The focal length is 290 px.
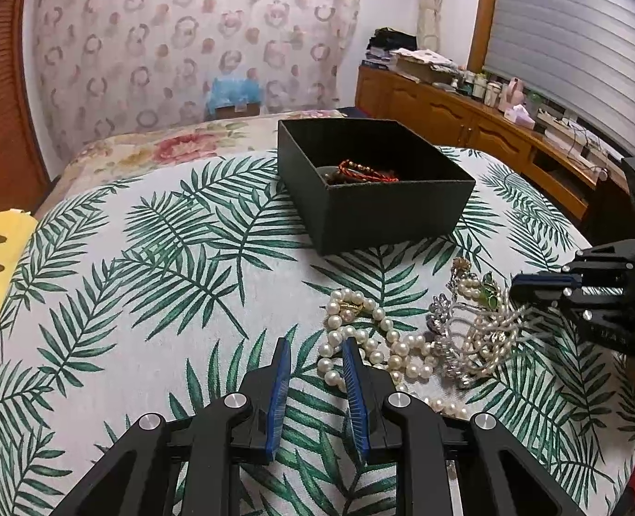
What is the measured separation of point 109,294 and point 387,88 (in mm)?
2097

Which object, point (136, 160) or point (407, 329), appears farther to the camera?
point (136, 160)

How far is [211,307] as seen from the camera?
160 millimetres

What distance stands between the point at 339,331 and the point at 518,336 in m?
0.133

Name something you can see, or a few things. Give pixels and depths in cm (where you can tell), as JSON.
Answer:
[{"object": "silver hair comb", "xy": [452, 345], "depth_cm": 15.1}, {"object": "white pearl necklace", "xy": [364, 331]}, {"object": "open black box", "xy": [391, 219], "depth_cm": 19.2}, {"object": "table", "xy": [133, 284], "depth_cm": 16.6}, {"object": "cluttered wooden sideboard", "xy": [456, 113], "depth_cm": 128.8}]

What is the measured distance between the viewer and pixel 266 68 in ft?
5.536

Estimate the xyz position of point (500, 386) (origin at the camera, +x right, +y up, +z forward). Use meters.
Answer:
(0.112, -0.077, 0.134)

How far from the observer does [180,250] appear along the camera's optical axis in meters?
0.192

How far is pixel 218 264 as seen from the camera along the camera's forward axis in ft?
0.609

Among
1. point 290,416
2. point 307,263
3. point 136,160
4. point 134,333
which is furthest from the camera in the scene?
point 136,160

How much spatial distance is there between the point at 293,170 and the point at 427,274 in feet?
0.418

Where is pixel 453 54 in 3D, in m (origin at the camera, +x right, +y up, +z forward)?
(0.973, 1.500, 1.501)

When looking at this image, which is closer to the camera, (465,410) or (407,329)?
(465,410)

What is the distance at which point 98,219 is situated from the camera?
213 millimetres

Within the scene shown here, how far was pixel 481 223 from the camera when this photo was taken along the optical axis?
0.254 metres

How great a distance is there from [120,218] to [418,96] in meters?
1.804

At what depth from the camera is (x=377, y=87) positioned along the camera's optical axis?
5.932 feet

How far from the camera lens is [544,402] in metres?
0.124
